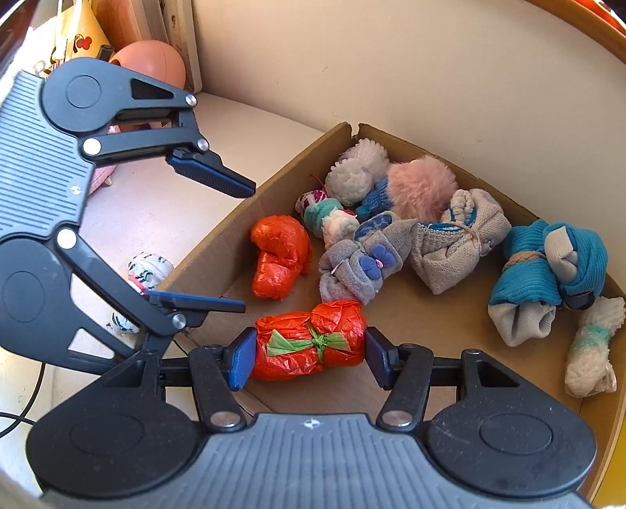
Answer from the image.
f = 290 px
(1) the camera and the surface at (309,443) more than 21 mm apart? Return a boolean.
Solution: True
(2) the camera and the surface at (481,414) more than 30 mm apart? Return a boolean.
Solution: True
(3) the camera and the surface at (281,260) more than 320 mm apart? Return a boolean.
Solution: False
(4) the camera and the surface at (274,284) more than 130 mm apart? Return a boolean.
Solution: True
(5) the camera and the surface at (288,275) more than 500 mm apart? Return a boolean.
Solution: False
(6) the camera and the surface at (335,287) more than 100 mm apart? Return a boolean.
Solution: True
